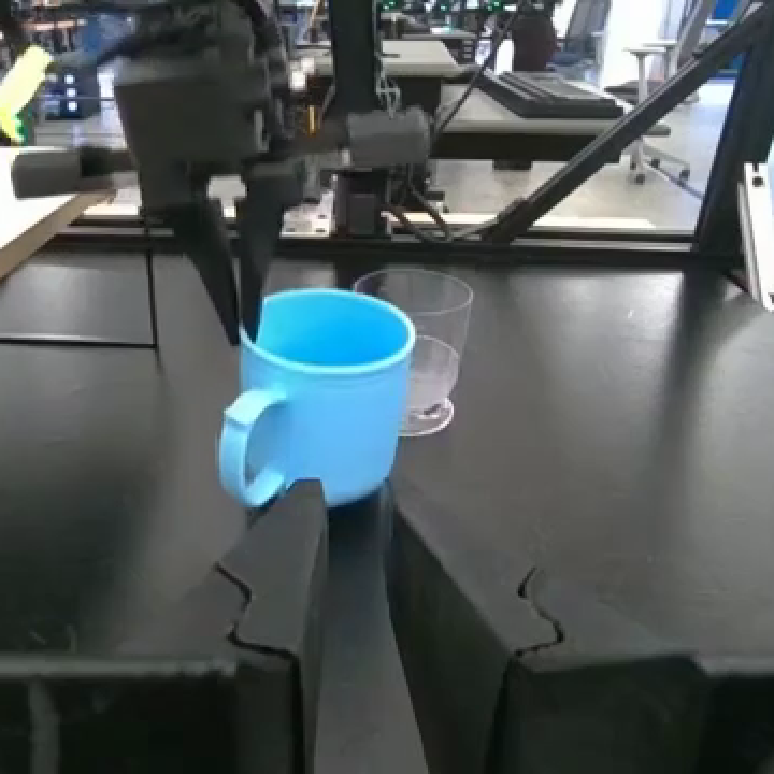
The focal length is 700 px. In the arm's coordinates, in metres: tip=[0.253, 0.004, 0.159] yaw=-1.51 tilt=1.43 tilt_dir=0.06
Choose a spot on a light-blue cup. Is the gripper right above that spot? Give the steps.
Light-blue cup: at (317, 411)
Going straight down, the gripper lands: below the picture
Offset right in the picture ≈ 0.002 m
Offset up in the picture ≈ 0.181 m
Picture right, in the arm's axes = (cos(yaw), sin(yaw)) = (cos(-1.51), sin(-1.51)) = (0.061, -0.998)
Picture up, in the arm's axes = (-sin(yaw), cos(yaw)) = (0.998, 0.061)
Move = offset right * picture right + offset up * picture up = 0.002 * (0.061, -0.998) + 0.181 * (0.998, 0.061) = (0.181, 0.009) m
Target = tip + move = (0.253, 0.004) + (0.181, 0.009) = (0.434, 0.013) m
Length of the move = sqrt(0.181^2 + 0.009^2) = 0.181 m
Lined up (within 0.02 m)? 0.181 >= 0.02, so no
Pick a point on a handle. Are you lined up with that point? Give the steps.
Handle: at (254, 491)
Going straight down, the gripper lands: below the picture
Offset right in the picture ≈ -0.026 m
Offset up in the picture ≈ 0.179 m
Picture right, in the arm's axes = (cos(yaw), sin(yaw)) = (cos(-1.51), sin(-1.51)) = (0.061, -0.998)
Picture up, in the arm's axes = (-sin(yaw), cos(yaw)) = (0.998, 0.061)
Move = offset right * picture right + offset up * picture up = -0.026 * (0.061, -0.998) + 0.179 * (0.998, 0.061) = (0.177, 0.037) m
Target = tip + move = (0.253, 0.004) + (0.177, 0.037) = (0.430, 0.041) m
Length of the move = sqrt(0.177^2 + 0.037^2) = 0.181 m
Lined up (within 0.02 m)? 0.181 >= 0.02, so no
